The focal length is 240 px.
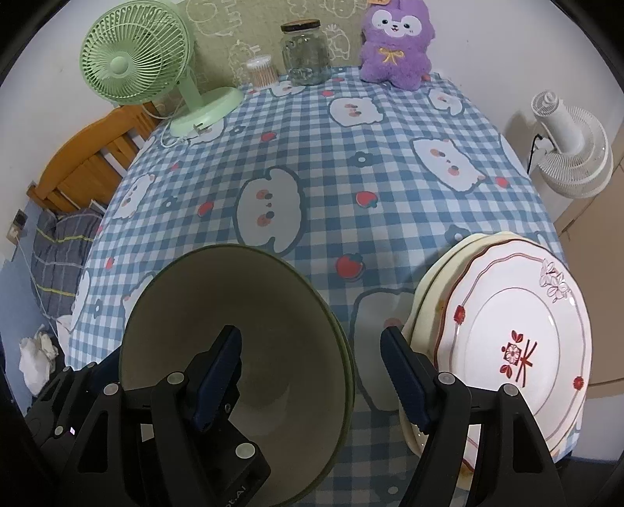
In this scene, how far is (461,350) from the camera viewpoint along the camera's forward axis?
0.423ft

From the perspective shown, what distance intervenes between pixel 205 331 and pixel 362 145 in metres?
0.272

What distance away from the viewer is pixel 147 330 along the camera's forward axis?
113 millimetres

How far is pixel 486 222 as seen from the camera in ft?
0.660

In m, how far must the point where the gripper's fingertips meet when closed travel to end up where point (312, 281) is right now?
0.083

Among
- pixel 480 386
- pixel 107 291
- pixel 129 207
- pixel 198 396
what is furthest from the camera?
pixel 129 207

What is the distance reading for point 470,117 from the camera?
0.896ft

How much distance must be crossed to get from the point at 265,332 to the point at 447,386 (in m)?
0.095

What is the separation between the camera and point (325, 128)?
29.9cm

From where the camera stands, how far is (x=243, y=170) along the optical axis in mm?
285

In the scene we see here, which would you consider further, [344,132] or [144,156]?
[144,156]

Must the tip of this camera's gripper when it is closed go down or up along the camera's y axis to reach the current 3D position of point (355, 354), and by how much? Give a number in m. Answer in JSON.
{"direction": "down", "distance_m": 0.031}

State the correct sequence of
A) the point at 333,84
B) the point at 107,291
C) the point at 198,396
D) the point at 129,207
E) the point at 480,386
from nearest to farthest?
the point at 198,396 → the point at 480,386 → the point at 107,291 → the point at 129,207 → the point at 333,84

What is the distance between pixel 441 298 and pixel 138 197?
430 mm

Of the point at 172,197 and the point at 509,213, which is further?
the point at 172,197

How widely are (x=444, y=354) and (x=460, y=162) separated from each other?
0.248m

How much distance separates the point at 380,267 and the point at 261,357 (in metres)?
0.126

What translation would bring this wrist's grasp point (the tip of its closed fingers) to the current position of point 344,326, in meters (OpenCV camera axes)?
(0.027, 0.011, 0.058)

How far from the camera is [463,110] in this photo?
0.917 ft

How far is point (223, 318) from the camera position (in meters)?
0.133

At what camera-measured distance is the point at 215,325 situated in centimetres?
13.4

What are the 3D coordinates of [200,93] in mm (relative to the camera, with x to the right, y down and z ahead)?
(-269, -430, 429)

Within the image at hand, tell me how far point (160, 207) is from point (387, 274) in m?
0.310

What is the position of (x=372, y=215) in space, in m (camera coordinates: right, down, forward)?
(0.061, -0.051, 0.226)

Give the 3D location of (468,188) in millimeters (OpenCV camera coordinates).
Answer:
(183, -91, 223)

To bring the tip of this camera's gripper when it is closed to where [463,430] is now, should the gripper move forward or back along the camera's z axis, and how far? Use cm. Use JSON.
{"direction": "back", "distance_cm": 8.3}

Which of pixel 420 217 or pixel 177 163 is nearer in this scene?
pixel 420 217
